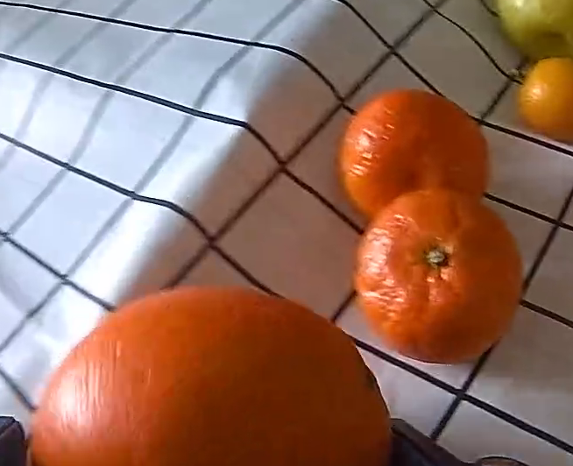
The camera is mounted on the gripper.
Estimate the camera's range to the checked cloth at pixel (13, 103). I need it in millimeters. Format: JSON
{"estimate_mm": 298}
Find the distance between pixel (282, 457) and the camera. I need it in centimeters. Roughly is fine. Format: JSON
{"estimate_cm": 10}
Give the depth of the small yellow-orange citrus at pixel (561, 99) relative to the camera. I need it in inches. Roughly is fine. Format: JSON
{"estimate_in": 9}
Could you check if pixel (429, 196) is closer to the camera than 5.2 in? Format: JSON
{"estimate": false}
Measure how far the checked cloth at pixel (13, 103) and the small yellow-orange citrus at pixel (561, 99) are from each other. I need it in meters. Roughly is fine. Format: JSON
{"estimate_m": 0.25}
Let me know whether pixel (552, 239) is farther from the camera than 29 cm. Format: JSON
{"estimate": false}
